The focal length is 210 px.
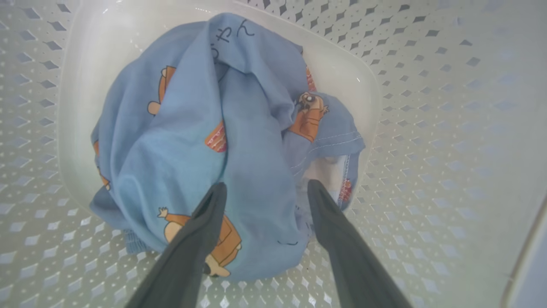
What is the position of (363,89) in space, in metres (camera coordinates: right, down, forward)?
(0.081, -0.053, 0.182)

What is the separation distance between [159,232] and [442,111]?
0.616 feet

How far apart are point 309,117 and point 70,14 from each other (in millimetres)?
181

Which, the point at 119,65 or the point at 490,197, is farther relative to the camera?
the point at 119,65

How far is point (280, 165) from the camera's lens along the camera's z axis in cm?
11.6

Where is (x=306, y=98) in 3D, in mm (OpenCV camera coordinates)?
(23, -34, 138)

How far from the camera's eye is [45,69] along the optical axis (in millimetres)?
138

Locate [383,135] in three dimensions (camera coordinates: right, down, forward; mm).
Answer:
(92, -12, 170)

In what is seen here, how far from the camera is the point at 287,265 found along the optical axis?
0.430 feet

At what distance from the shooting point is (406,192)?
0.151 m

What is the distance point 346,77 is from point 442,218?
126 mm

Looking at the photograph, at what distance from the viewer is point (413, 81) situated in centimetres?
14.3

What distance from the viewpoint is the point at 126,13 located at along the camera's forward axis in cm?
15.1

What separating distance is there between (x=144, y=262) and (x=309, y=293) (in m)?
0.111

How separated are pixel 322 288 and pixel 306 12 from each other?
0.196 meters

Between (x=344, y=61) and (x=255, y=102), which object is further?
(x=344, y=61)

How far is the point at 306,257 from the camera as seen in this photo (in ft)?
0.534

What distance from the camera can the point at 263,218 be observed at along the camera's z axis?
118mm

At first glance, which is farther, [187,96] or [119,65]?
[119,65]

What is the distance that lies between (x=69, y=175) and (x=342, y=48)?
241 mm

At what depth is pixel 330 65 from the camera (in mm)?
178
